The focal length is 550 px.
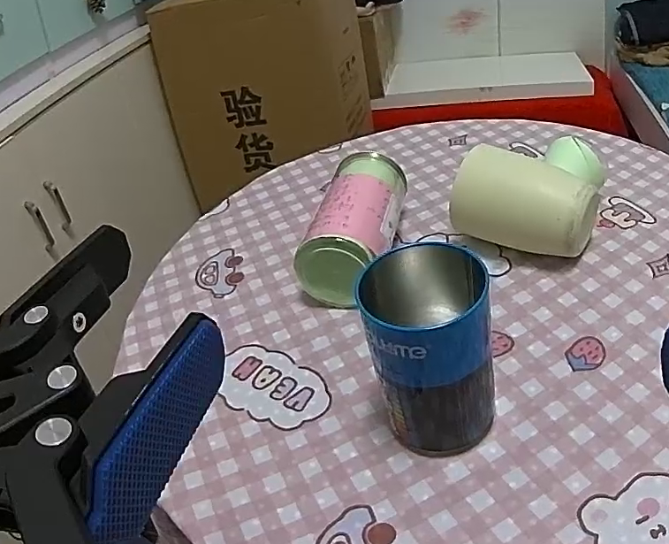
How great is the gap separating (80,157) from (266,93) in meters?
0.45

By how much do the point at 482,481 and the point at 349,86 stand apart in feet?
3.69

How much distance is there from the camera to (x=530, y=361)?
343mm

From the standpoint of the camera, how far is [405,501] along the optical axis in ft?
0.94

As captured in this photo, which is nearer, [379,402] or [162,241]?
[379,402]

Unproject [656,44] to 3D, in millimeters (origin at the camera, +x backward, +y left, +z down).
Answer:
(-1271, -918, -635)

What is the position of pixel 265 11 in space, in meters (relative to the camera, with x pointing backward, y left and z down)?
(-1.054, 0.162, -0.535)

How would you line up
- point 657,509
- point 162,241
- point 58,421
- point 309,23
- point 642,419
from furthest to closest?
point 162,241, point 309,23, point 642,419, point 657,509, point 58,421

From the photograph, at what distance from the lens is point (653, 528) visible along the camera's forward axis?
9.00 inches

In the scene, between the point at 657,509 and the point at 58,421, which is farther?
the point at 657,509

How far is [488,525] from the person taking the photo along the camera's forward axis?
0.863ft

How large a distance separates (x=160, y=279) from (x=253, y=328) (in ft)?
0.42

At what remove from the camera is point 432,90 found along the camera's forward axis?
1507 mm

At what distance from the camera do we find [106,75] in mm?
1063

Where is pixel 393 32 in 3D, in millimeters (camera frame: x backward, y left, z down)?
(-1673, -181, -786)

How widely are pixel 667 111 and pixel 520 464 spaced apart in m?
1.19

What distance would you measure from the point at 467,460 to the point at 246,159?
1.12 metres

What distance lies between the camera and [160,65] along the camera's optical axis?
3.933ft

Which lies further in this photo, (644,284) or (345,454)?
(644,284)

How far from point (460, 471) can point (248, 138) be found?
3.632 ft

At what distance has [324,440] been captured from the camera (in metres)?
0.33

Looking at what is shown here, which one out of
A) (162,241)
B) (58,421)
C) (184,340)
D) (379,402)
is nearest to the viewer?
(58,421)

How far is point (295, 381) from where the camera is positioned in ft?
1.23
